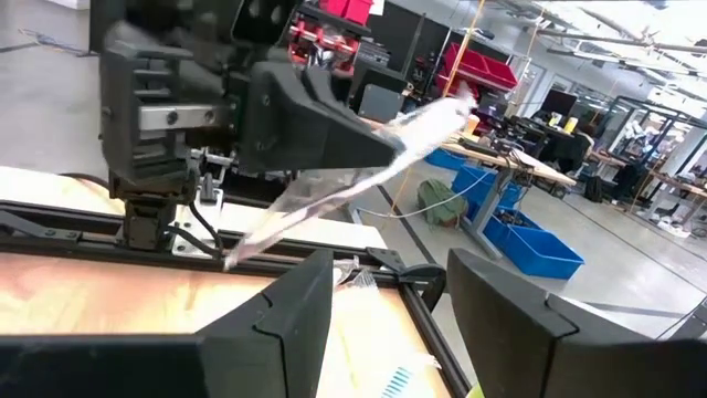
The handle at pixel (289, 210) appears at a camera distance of 0.22 metres.
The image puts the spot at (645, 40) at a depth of 4.85 metres.
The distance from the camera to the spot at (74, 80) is 3.15 metres.
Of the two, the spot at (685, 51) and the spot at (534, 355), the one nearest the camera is the spot at (534, 355).
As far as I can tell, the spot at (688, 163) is 5.09 metres from the camera.
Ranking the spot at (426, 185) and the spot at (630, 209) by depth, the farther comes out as the spot at (630, 209).
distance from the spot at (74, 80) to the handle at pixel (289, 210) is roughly 3.99 metres
